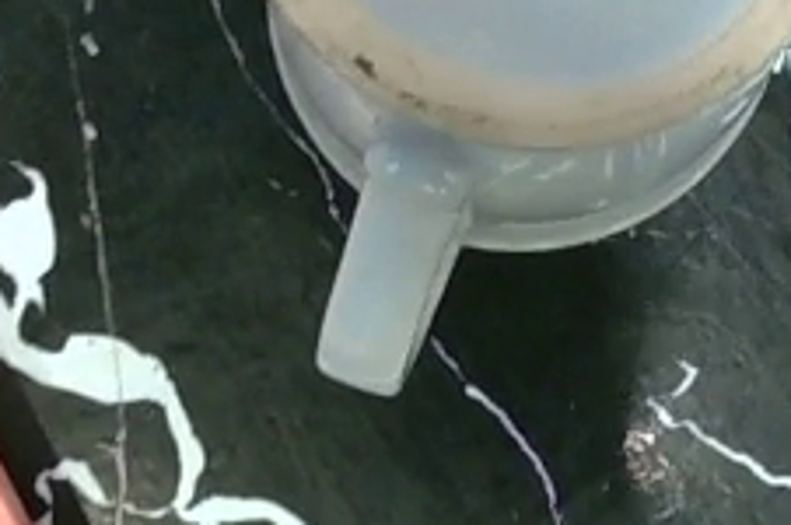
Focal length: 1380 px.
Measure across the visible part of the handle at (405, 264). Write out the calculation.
Real span ≈ 1.5 cm
Edges: (347, 248), (448, 276)
Span in pixels = √((448 − 347)² + (276 − 248)²) = 105 px
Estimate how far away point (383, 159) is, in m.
0.172
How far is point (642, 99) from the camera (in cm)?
14.4
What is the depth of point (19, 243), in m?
0.241
